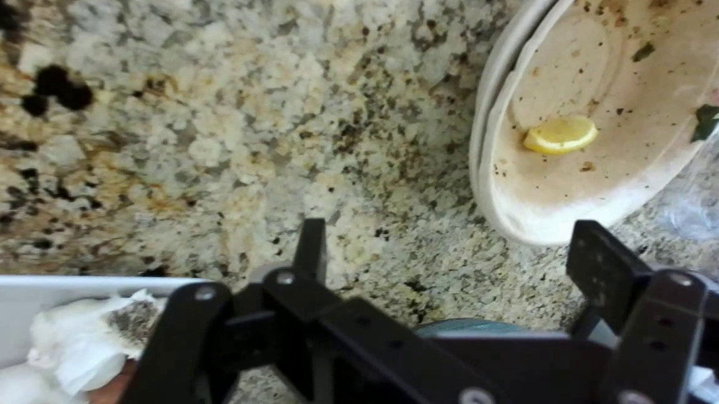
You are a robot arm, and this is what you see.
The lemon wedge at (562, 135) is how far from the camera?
I'd estimate 32.1 centimetres.
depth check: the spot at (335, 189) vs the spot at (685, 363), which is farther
The spot at (335, 189) is the more distant one.
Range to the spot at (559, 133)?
I'd say 32.2 centimetres.
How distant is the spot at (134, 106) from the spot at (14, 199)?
Around 7.6 centimetres, point to point.
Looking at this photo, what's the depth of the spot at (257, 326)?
The spot at (257, 326) sits about 11.3 centimetres away.
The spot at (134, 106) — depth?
The spot at (134, 106) sits about 22.4 centimetres away.
